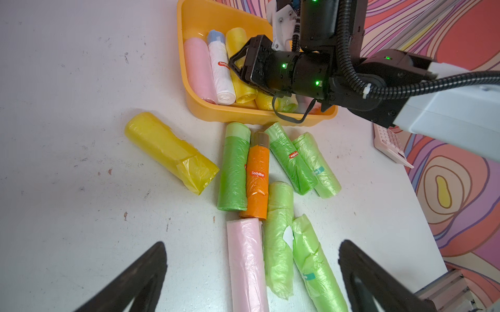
In the tool frame, the pale green roll at (278, 255) is offset from the fingertips by 4 centimetres right, 16 centimetres down and 11 centimetres forward.
The camera depth at the pink roll at (249, 289) is 23 centimetres.
In the gripper's forward direction, the gap from the tips to the yellow roll at (237, 35) measures 37 centimetres.
Measured in the wrist cam image, the pink roll at (249, 289)'s vertical distance from the end effector's aim line is 17 centimetres down.
To point right at the yellow roll at (237, 35), I need to shift 3 centimetres left and 13 centimetres up.
